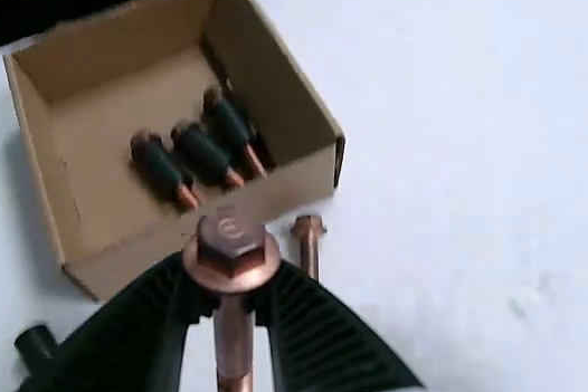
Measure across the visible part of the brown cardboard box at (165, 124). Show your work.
Physical span ≈ 15.5 cm
Edges: (37, 184), (296, 64)
Span in pixels = √((296 - 37)² + (184 - 64)²) = 285 px
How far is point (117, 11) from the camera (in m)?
0.334
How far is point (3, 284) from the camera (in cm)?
29.5
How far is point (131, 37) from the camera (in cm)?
34.9
